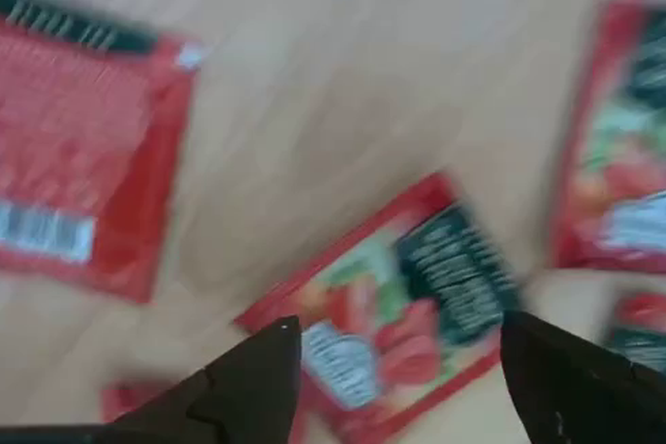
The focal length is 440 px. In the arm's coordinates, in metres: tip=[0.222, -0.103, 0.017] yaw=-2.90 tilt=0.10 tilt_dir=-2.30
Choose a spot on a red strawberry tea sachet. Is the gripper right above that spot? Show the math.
Red strawberry tea sachet: at (400, 299)
Where the gripper would land: (382, 284)
Offset right in the picture ≈ 0.005 m
Offset up in the picture ≈ -0.004 m
Picture right, in the arm's axes = (cos(yaw), sin(yaw)) = (cos(-2.90), sin(-2.90)) = (-0.971, -0.239)
Picture up, in the arm's axes = (-sin(yaw), cos(yaw)) = (0.239, -0.971)
Move = offset right × picture right + offset up × picture up = 0.005 × (-0.971, -0.239) + (-0.004) × (0.239, -0.971) = (-0.006, 0.003) m
New position = tip + move = (0.222, -0.103) + (-0.006, 0.003) = (0.216, -0.100) m
Distance to move = √((-0.006)² + 0.003²) = 0.007 m
Lined up (within 0.02 m)? 0.007 < 0.02, so yes
